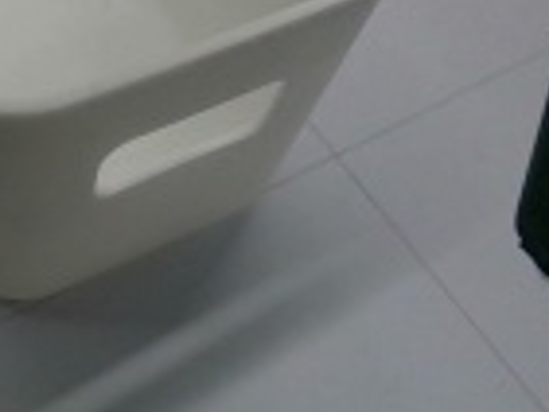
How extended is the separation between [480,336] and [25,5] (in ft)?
0.509

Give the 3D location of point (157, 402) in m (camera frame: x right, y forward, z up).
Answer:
(-0.028, 0.201, -0.046)

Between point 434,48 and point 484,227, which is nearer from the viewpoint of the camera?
point 484,227

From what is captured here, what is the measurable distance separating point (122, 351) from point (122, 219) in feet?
0.130

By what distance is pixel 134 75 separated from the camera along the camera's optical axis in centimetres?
12.8

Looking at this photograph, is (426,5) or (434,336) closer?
(434,336)

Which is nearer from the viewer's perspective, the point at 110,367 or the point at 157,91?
the point at 157,91

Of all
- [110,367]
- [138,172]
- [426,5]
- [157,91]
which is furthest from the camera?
[426,5]

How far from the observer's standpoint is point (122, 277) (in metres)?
0.214

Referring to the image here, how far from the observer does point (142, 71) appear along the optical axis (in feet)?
0.422

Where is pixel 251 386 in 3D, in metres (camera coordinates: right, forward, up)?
(-0.007, 0.208, -0.043)

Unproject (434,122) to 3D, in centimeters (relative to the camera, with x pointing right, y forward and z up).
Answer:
(4.4, 25.9, 2.4)

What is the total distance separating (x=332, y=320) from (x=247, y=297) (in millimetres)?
22

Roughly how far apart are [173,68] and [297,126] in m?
0.063

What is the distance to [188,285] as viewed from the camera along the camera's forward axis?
0.217 meters

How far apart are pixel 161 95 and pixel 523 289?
0.441 ft

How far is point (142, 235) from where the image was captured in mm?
198

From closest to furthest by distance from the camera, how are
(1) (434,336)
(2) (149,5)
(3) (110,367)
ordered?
(3) (110,367) < (1) (434,336) < (2) (149,5)

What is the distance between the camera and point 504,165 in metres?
0.258

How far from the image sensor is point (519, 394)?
225 mm

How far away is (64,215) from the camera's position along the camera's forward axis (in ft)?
0.524

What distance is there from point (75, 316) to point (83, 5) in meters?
0.100

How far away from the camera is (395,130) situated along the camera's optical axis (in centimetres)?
25.5
